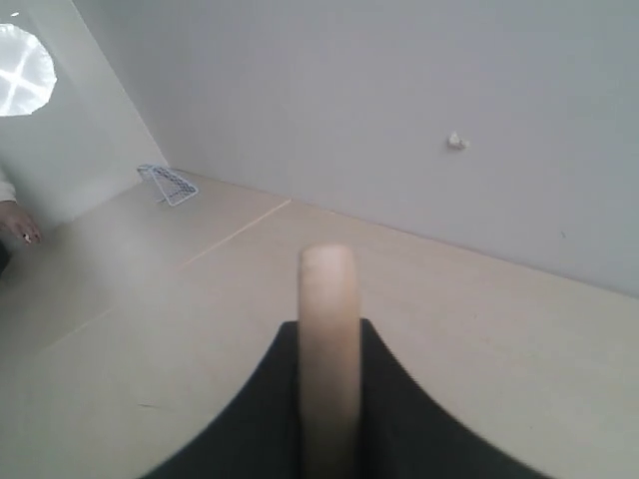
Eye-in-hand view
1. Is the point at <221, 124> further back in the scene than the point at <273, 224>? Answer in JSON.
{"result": true}
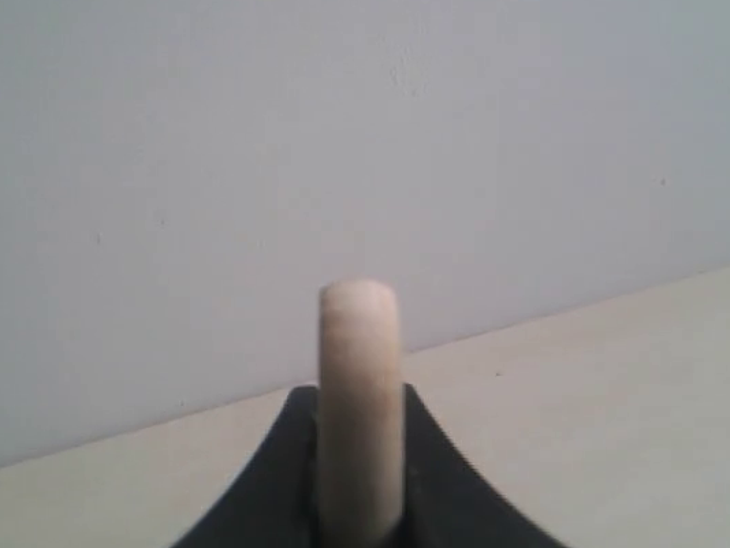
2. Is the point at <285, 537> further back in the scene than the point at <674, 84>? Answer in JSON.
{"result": false}
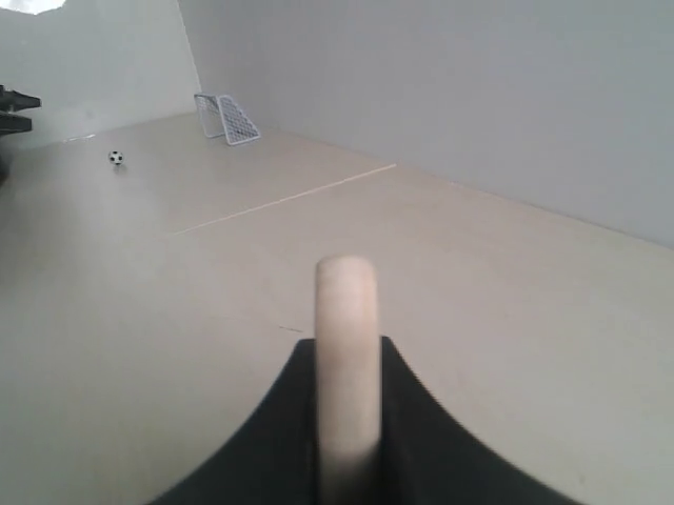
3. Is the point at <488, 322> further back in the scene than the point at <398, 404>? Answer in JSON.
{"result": true}
